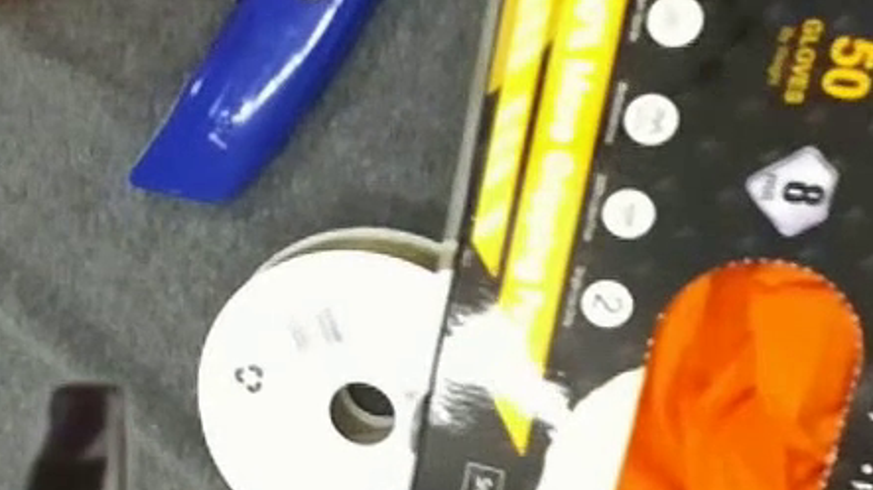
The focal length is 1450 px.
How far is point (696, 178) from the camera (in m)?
0.303
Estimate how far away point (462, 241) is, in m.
0.321
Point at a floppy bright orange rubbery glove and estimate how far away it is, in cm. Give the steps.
Location: (753, 365)
Edges: (634, 433), (825, 481)
Size in pixels = √((825 − 634)² + (481 − 433)²) = 197 px
Physical size ≈ 4.3 cm
Distance from the camera = focal length × physical size / size in pixels = 1450 × 4.3 / 197 = 31.6 cm
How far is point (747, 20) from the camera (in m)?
0.290
